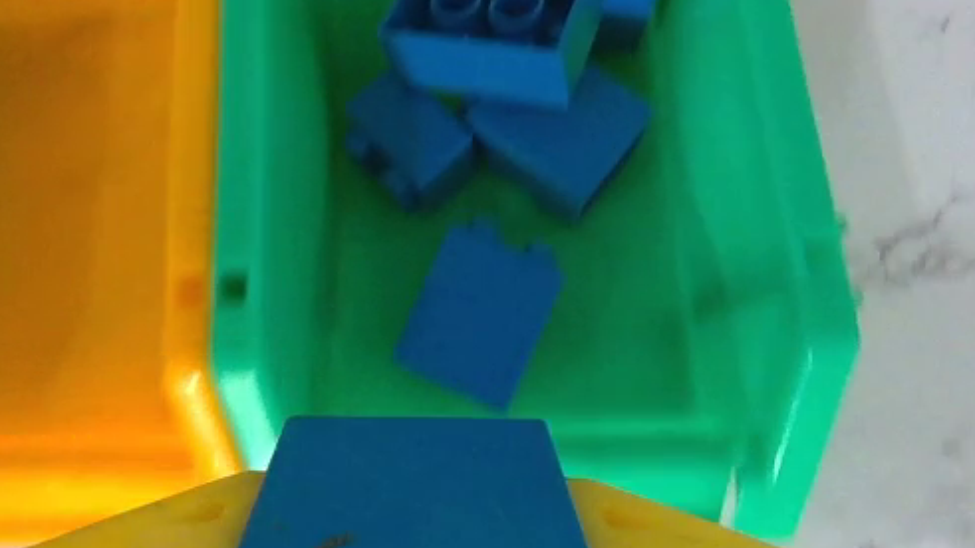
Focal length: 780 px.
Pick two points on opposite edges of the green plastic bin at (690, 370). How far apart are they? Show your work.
Physical span ≈ 12.0 cm
Edge pixels: (220, 121), (816, 138)
Apparent span = sqrt((816 - 220)^2 + (138 - 121)^2) = 596 px
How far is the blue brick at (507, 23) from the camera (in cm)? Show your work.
Physical span ≈ 5.1 cm
Edge pixels: (391, 9), (594, 34)
Apparent span = sqrt((594 - 391)^2 + (34 - 9)^2) = 205 px
Depth = focal length * physical span / apparent span = 780 * 5.1 / 205 = 19.4 cm
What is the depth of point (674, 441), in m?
0.174
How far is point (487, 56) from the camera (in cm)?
18.6
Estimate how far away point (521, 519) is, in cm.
7.5
